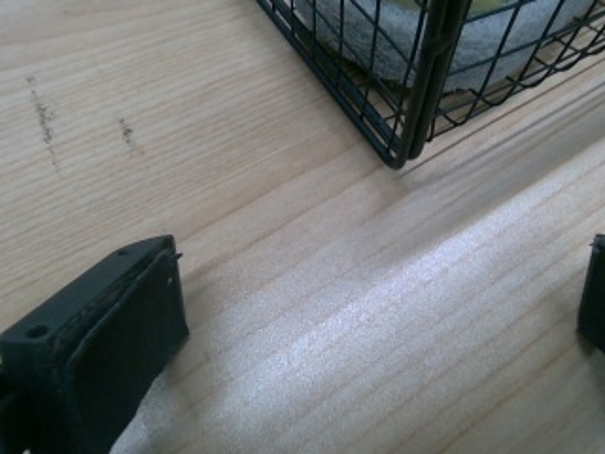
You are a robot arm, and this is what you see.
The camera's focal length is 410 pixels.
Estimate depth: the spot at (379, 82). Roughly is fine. around 12 centimetres
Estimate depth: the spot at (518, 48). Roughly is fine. around 10 centimetres
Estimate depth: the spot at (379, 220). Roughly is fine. around 11 centimetres
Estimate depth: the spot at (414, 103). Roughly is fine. around 9 centimetres
